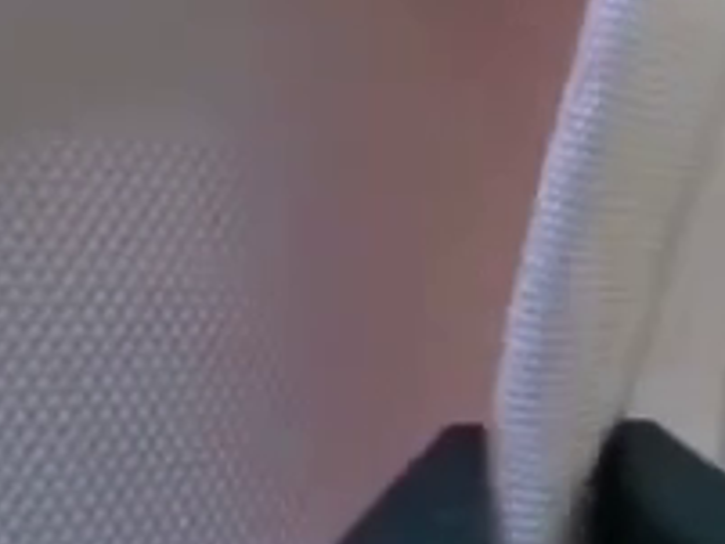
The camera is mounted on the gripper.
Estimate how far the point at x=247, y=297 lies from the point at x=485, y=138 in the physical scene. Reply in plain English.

Roughly 3.7 centimetres.

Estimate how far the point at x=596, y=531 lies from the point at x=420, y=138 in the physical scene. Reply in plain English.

Roughly 6.2 centimetres.

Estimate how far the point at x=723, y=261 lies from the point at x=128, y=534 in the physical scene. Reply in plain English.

Roughly 6.9 centimetres.

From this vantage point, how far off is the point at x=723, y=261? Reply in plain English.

Its depth is about 12.2 centimetres.

